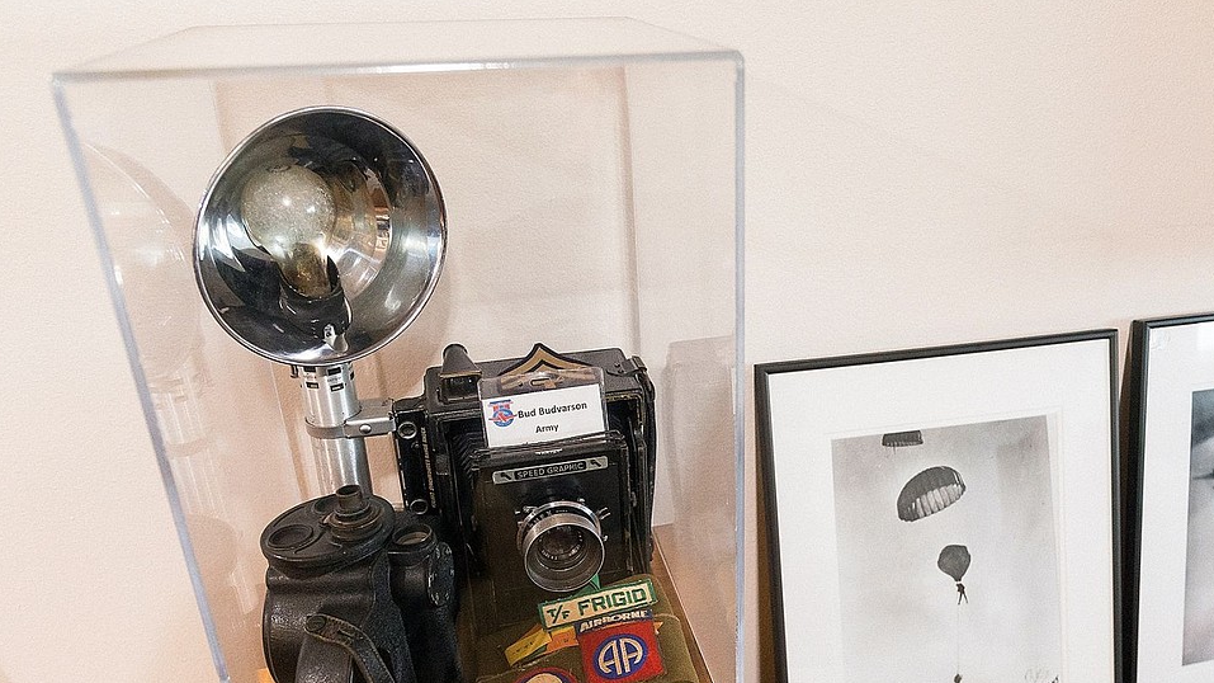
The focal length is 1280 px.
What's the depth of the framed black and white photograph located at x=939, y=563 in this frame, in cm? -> 119.7 centimeters
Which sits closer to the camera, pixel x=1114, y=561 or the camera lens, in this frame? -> the camera lens
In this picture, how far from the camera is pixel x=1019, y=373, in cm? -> 117.3 centimeters
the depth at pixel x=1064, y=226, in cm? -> 114.9 centimeters
